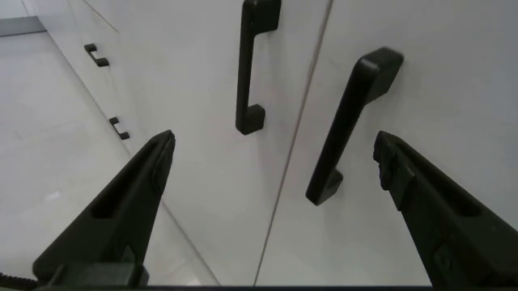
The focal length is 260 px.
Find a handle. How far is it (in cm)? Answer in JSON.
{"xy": [376, 67], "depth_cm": 10.1}
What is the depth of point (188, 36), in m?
0.23
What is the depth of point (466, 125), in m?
0.10
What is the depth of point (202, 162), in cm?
33.3
